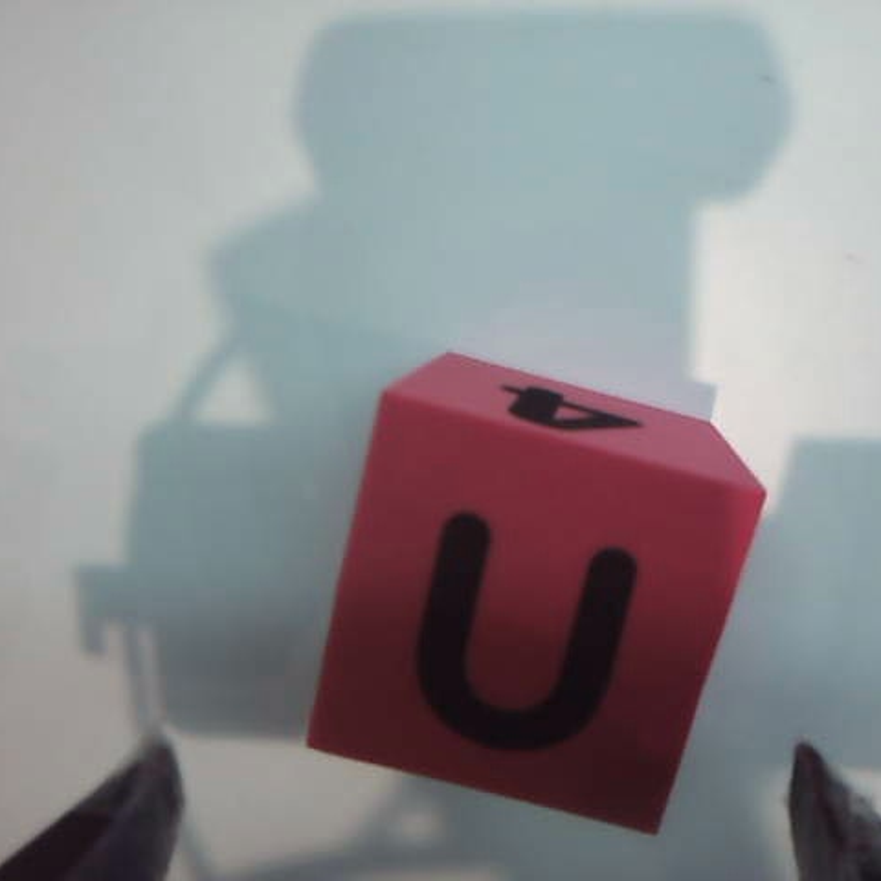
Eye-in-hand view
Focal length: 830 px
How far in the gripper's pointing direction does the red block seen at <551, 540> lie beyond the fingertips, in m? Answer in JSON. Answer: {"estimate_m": 0.025}
